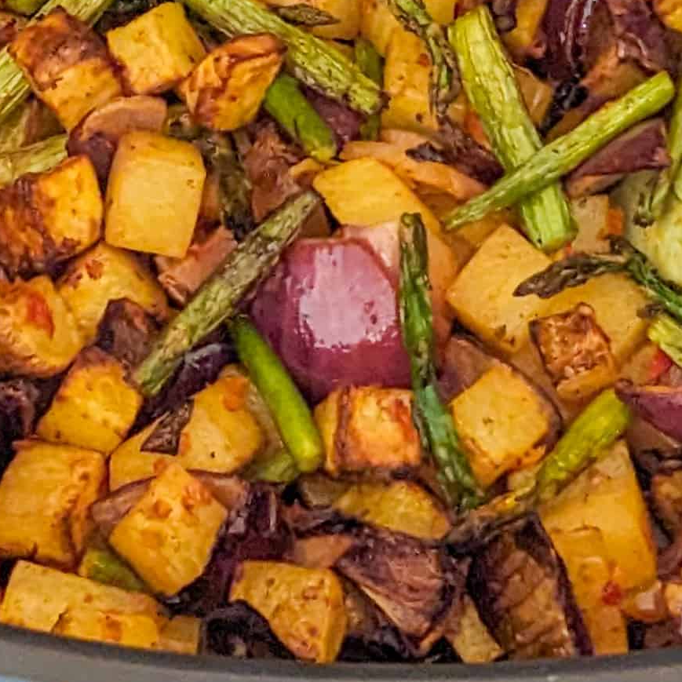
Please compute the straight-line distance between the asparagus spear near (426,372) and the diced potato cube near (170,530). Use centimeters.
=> 5.1
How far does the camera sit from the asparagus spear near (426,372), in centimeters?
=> 39.4
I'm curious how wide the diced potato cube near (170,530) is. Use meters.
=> 0.020
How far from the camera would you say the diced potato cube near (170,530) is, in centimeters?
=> 38.0
